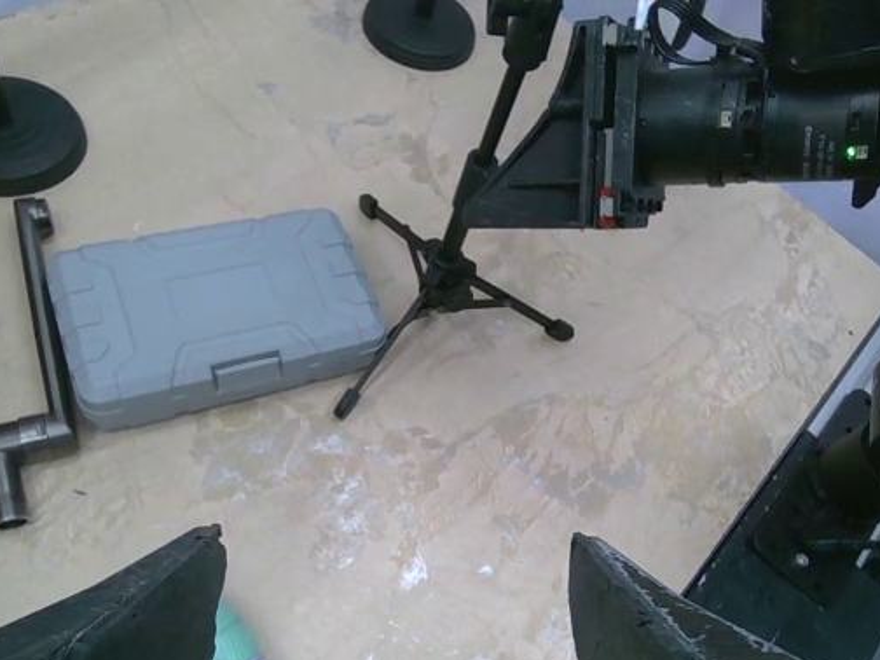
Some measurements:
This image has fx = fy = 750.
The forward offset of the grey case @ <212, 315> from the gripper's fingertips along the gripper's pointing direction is 11.3 in.
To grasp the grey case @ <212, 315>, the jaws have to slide left.
